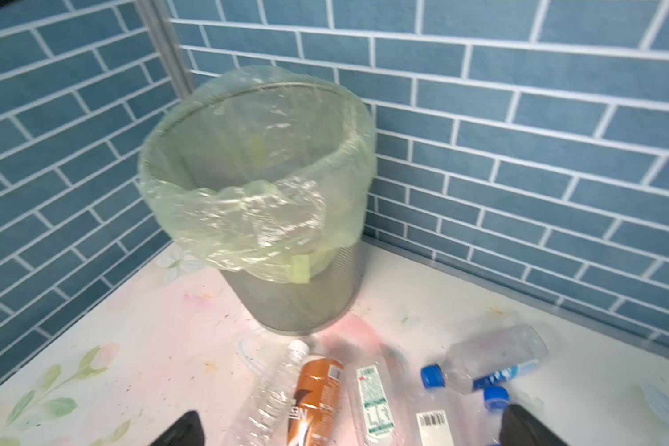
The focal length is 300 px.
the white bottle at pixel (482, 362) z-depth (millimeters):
393
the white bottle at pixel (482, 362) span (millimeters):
139
